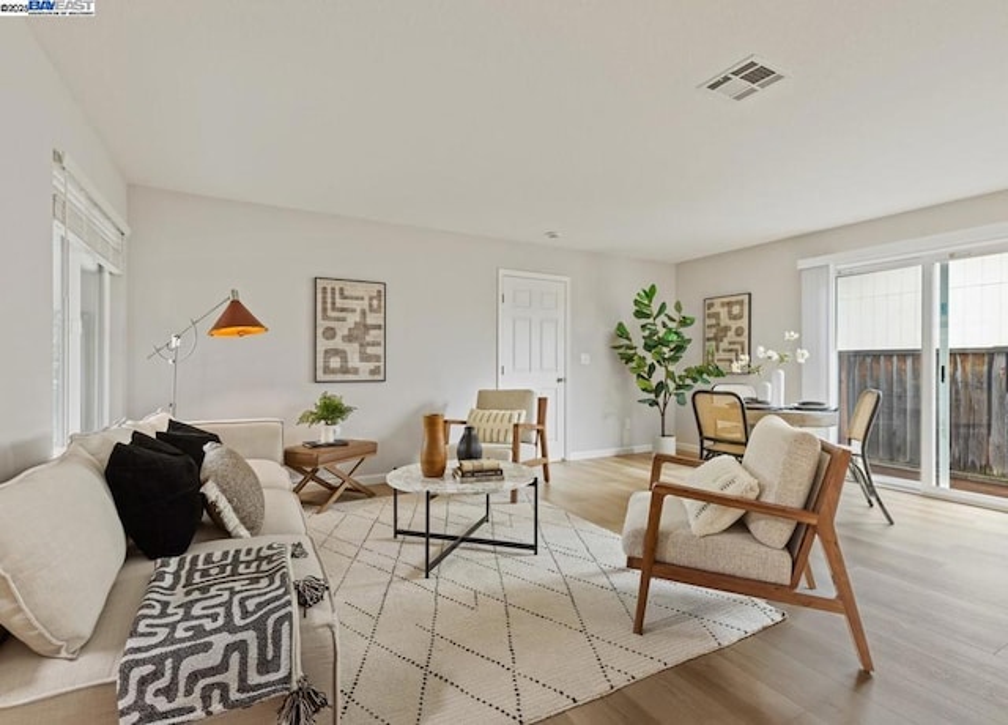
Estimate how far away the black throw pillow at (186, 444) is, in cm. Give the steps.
Edge pixels: (157, 432), (202, 463)
Actual size: about 23.8 cm
Size in the image = sqrt((202 - 157)^2 + (463 - 432)^2) = 55 px
Focal length: about 510 px
Depth = focal length * actual size / size in the image = 510 * 23.8 / 55 = 220.7 cm
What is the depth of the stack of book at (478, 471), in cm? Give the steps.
Edge pixels: (453, 472), (503, 469)
Actual size: about 27.0 cm
Size in the image = sqrt((503 - 453)^2 + (472 - 469)^2) = 50 px
Depth = focal length * actual size / size in the image = 510 * 27.0 / 50 = 275.4 cm
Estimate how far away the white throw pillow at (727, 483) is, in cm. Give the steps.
Edge pixels: (690, 531), (752, 476)
Actual size: about 31.5 cm
Size in the image = sqrt((752 - 690)^2 + (531 - 476)^2) = 83 px
Depth = focal length * actual size / size in the image = 510 * 31.5 / 83 = 193.6 cm
